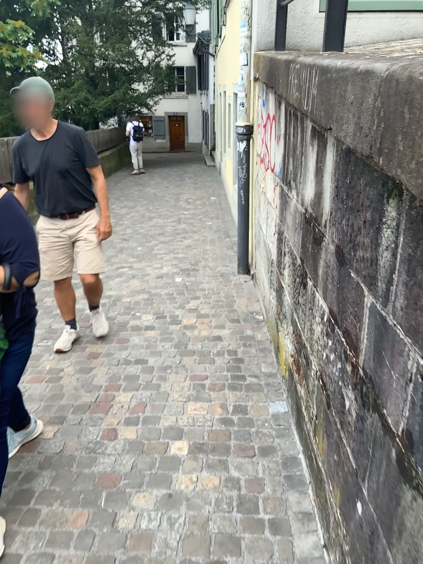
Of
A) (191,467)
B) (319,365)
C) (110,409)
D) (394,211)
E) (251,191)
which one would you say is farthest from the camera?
(251,191)

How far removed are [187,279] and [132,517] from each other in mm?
2814

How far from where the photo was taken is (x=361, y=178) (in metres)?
1.14

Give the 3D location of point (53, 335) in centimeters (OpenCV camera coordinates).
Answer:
(-115, 43, 344)

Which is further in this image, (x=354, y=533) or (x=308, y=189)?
(x=308, y=189)

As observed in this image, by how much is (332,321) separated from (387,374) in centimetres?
46

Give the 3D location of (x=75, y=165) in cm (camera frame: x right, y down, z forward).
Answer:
(-80, -65, 277)

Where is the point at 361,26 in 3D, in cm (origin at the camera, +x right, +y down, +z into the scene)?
(113, -187, 355)

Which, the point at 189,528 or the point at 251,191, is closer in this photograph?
the point at 189,528

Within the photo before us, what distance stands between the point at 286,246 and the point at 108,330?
1.62 meters

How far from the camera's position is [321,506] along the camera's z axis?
5.12 feet

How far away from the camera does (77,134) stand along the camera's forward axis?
279 cm

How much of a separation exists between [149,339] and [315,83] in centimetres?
226

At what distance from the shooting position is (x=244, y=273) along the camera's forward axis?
4.61m

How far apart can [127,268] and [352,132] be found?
403 centimetres

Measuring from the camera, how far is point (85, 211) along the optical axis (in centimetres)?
287

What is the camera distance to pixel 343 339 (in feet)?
4.33

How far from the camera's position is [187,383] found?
268 cm

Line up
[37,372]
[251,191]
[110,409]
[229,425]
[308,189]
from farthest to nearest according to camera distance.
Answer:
[251,191]
[37,372]
[110,409]
[229,425]
[308,189]

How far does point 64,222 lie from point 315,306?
5.82ft

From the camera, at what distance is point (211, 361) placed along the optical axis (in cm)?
291

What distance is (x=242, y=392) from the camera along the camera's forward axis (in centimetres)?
257

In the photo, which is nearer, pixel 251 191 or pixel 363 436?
pixel 363 436
